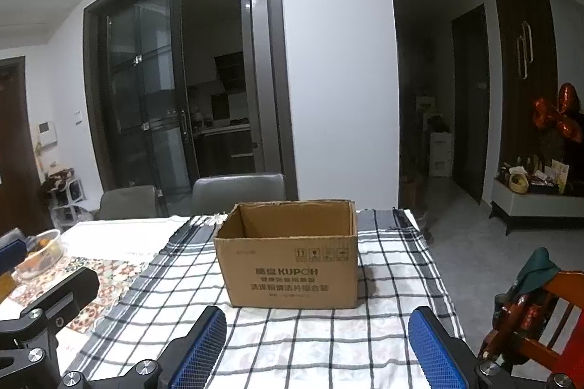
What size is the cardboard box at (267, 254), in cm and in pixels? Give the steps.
Real span ≈ 22.9 cm
Endpoints: (216, 254), (357, 254)
Apparent span = 357 − 216 = 141 px
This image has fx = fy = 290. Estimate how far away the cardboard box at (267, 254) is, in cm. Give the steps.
Depth = focal length × real span ÷ apparent span = 290 × 22.9 ÷ 141 = 47.1 cm
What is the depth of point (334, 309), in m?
0.49
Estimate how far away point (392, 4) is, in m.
1.13
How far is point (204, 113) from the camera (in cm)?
371.2
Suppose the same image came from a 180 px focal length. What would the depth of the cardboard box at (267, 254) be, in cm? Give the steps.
Depth = focal length × real span ÷ apparent span = 180 × 22.9 ÷ 141 = 29.2 cm
